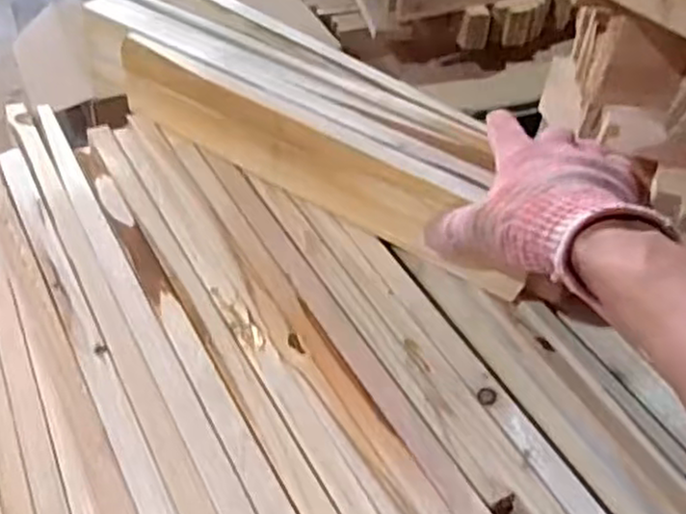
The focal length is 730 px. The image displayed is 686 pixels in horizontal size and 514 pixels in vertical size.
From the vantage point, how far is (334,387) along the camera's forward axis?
1.513 feet

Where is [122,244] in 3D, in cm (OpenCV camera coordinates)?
(-16.1, -0.9, 53.0)

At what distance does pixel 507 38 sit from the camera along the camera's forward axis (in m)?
1.107

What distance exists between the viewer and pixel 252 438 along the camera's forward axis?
0.432 metres

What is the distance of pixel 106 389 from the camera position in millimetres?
446

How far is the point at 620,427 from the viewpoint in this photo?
17.84 inches

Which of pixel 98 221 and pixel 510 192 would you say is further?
pixel 98 221

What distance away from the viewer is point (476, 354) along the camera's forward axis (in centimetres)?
49.3

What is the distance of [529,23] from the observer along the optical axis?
111.1cm

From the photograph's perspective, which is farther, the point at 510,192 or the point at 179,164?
the point at 179,164

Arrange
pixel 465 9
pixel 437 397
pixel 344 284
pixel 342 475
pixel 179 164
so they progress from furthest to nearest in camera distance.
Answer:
pixel 465 9 > pixel 179 164 > pixel 344 284 > pixel 437 397 > pixel 342 475

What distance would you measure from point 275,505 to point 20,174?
0.340 m

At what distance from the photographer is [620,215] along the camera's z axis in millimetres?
387

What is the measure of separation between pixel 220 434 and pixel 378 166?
215 mm

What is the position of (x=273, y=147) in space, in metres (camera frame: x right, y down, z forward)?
(-0.054, -0.085, 0.565)

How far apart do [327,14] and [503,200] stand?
820 millimetres

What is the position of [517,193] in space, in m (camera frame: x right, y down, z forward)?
(0.105, -0.038, 0.438)

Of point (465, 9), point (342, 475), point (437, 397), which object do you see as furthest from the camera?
point (465, 9)

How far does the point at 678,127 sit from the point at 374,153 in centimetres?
19.6

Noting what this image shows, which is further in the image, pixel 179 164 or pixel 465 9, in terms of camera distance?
pixel 465 9

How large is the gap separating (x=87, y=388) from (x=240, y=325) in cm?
10.4

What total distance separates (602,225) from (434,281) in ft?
0.561

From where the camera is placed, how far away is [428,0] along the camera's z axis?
1.042 metres
